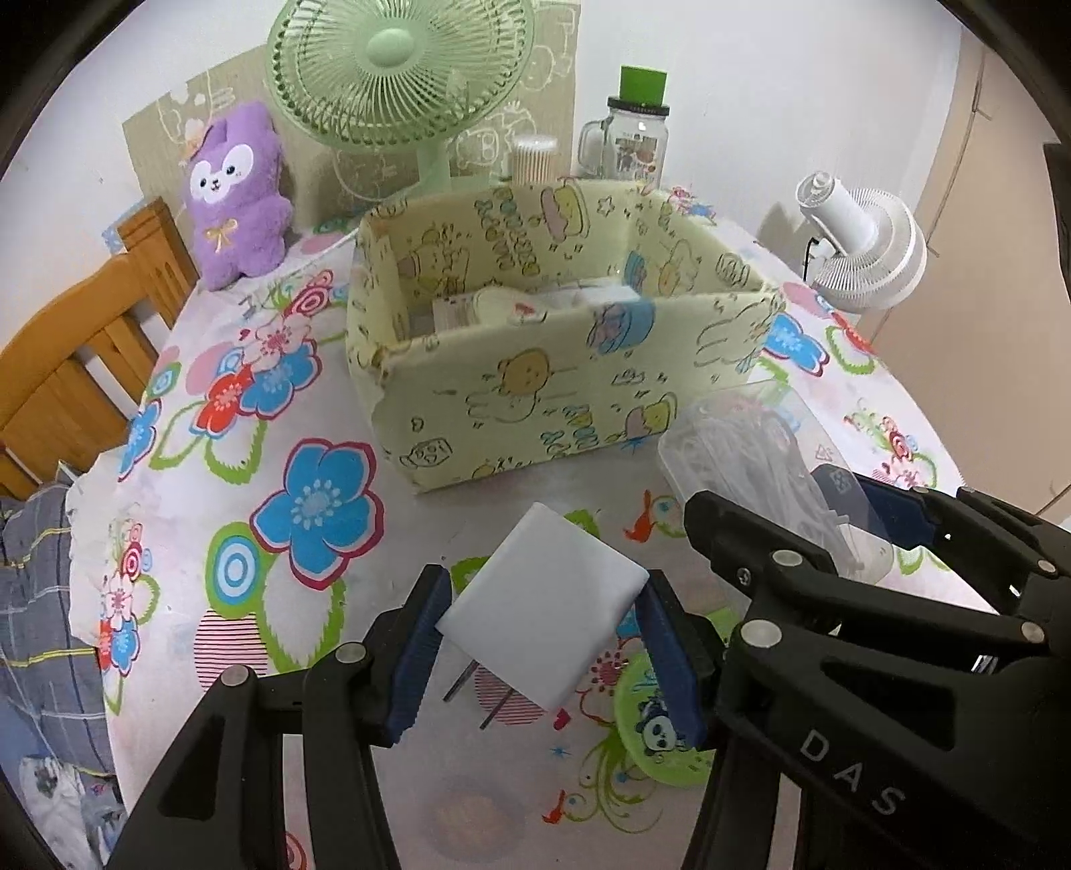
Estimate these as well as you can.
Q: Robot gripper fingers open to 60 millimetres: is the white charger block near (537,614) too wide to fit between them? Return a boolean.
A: false
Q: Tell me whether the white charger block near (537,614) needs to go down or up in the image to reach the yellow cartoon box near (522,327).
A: up
